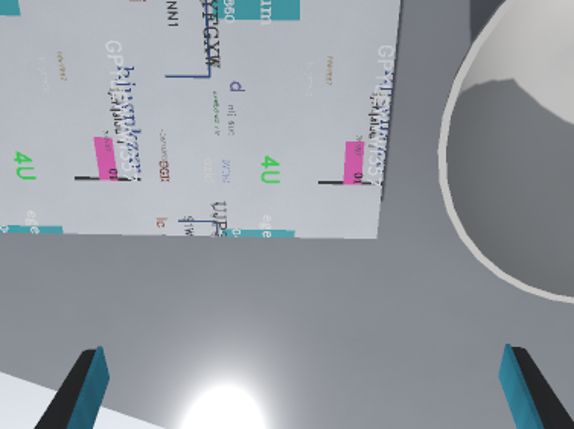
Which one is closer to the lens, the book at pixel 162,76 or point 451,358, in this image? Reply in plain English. When the book at pixel 162,76 and point 451,358 are compared by distance to the camera, the closer is the book at pixel 162,76.
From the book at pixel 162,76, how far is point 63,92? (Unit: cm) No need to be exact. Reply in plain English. Straight-line distance, the book at pixel 162,76 to point 63,92: 4 centimetres.
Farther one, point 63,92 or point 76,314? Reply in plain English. For point 63,92 versus point 76,314, the deeper object is point 76,314.
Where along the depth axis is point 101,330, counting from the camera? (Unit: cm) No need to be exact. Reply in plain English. Measured from the camera, point 101,330 is 34 centimetres away.
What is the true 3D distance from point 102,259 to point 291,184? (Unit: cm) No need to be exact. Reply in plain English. Point 102,259 and point 291,184 sit about 11 centimetres from each other.
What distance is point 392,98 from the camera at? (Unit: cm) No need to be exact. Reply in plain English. Judging by eye, point 392,98 is 28 centimetres from the camera.
